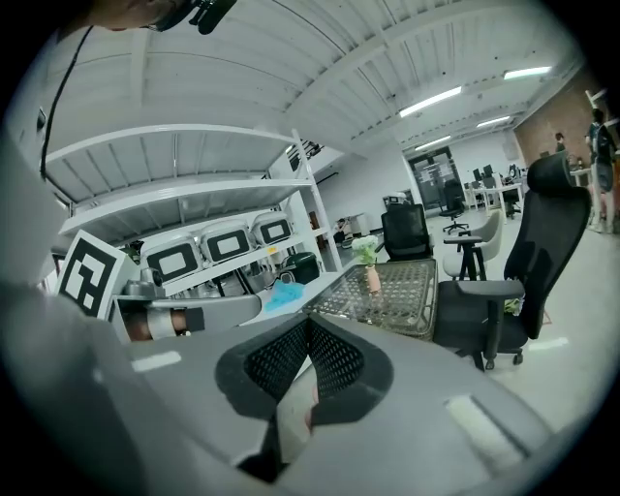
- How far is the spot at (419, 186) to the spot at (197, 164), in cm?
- 606.9 centimetres.
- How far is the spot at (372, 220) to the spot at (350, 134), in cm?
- 260.6 centimetres.
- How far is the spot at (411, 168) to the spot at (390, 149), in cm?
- 153.2 centimetres.
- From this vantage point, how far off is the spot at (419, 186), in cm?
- 432.7 centimetres.
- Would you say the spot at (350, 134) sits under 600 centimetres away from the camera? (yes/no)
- Yes.
